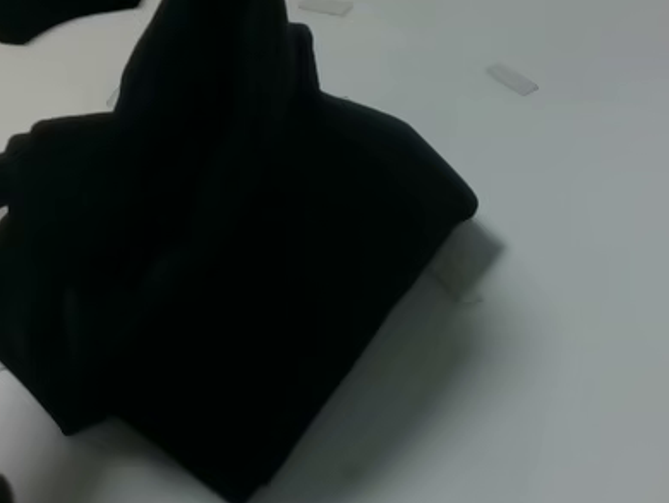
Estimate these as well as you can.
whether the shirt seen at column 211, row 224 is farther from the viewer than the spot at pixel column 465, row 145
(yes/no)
no
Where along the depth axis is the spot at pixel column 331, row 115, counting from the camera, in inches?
19.4in
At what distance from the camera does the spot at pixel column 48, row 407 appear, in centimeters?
45.5cm
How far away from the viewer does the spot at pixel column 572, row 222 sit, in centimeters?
50.7cm
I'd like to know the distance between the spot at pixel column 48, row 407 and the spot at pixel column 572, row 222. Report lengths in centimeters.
26.0cm
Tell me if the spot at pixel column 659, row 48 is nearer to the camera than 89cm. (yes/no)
yes
